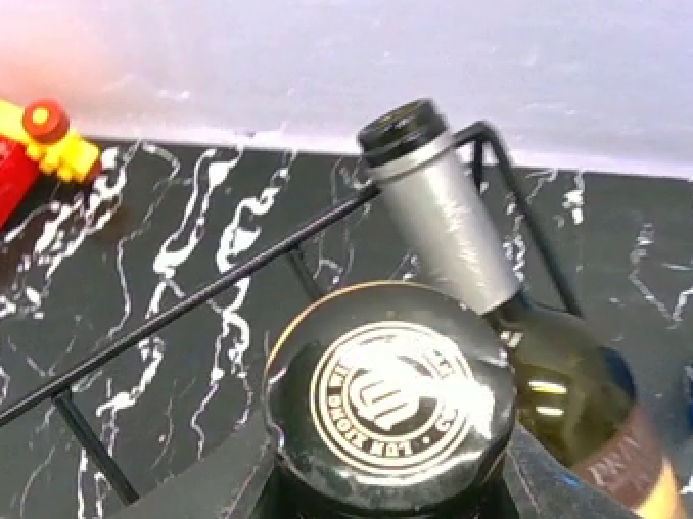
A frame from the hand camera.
> Could you check if point (428, 272) is closer to the camera than 60 cm? Return a boolean.
True
> I want to know how far point (583, 9) is from the camera. Answer in centimeters.
45.2 cm
> What is the distance between point (583, 9) and point (391, 381), measured point to point? Answer in centimeters.
39.8 cm
